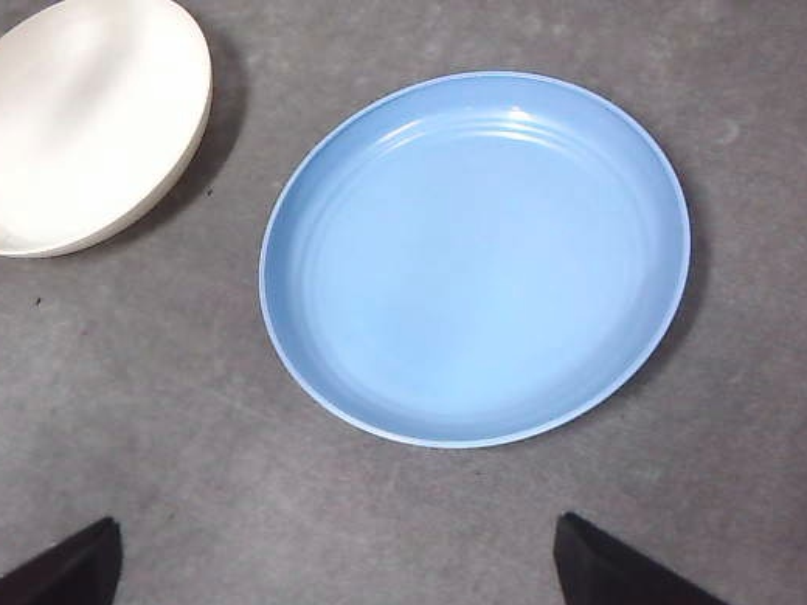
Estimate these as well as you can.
> Determine the physical width of the blue plate @ (474, 256). Roughly is fine.
198 millimeters
> Distance of the blue plate @ (474, 256) from the lens? Roughly is fine.
351 millimeters
> Depth-wise, which is further back, the desk @ (297, 526) or the white plate @ (70, 124)?
the white plate
